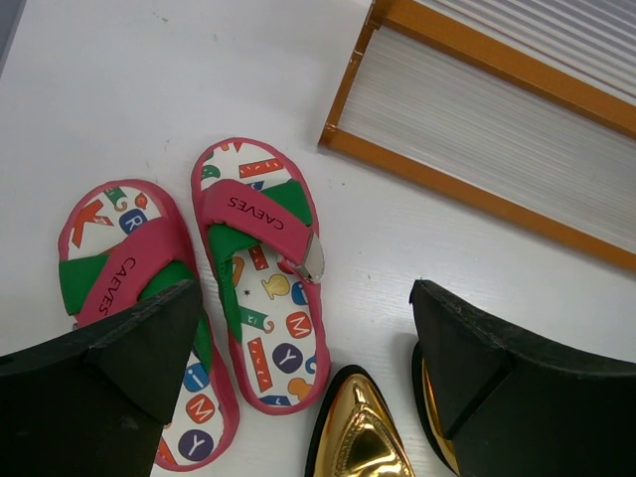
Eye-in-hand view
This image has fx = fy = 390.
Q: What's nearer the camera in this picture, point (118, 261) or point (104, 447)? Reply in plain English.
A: Should be point (104, 447).
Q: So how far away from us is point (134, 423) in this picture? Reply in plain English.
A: It's about 9.7 centimeters away.
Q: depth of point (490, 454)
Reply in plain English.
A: Approximately 8.5 centimeters.
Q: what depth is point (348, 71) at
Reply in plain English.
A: 38.5 centimeters, roughly.
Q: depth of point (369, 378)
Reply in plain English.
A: About 34.5 centimeters.
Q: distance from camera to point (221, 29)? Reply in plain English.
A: Point (221, 29) sits about 41.2 centimeters away.
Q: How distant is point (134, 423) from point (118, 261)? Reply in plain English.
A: Somewhere around 21.9 centimeters.
